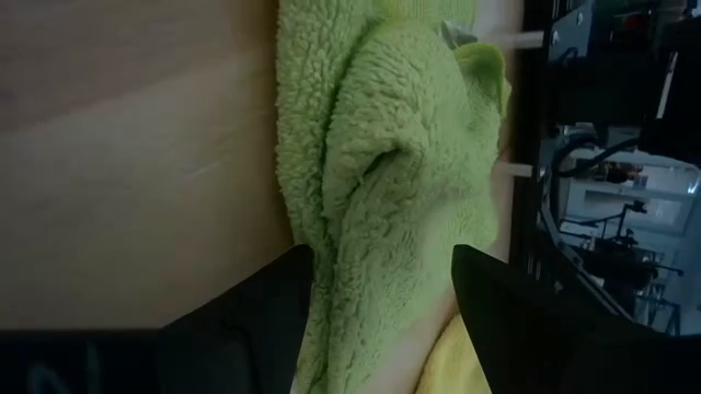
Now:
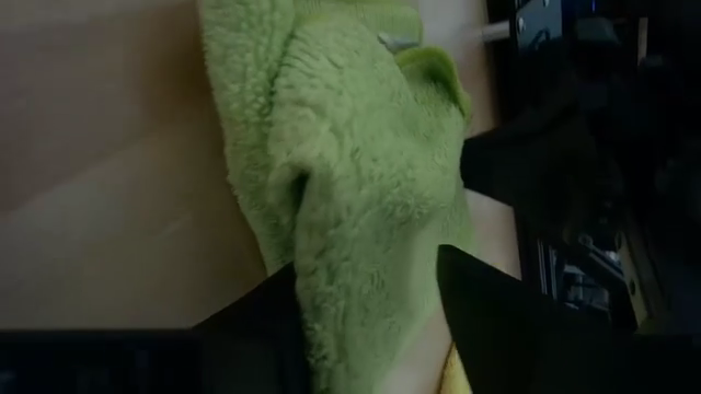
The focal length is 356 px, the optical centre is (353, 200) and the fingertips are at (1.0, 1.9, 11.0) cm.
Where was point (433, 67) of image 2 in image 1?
[485, 63]
